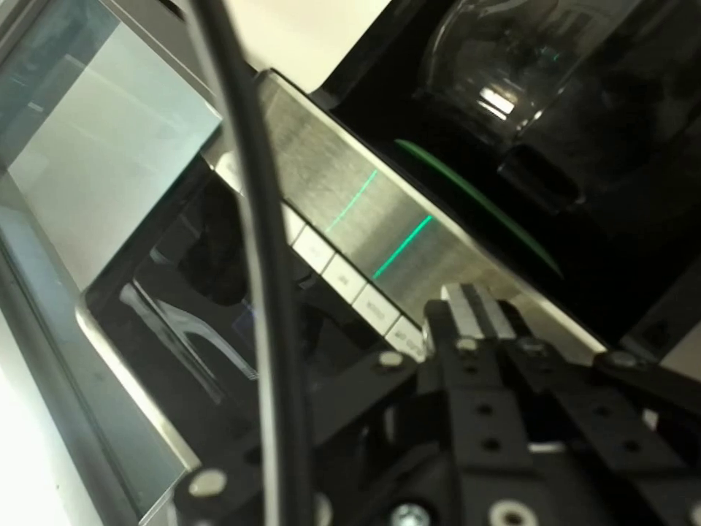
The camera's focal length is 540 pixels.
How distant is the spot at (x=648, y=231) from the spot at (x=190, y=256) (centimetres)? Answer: 17.9 centimetres.
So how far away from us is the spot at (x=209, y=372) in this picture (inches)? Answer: 8.1 inches.
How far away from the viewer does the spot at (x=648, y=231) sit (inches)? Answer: 8.0 inches.
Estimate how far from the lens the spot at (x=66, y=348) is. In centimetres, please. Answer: 79.9 centimetres.
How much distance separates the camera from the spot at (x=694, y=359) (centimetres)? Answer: 30.8 centimetres.
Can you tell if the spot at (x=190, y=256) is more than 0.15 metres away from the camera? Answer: Yep.
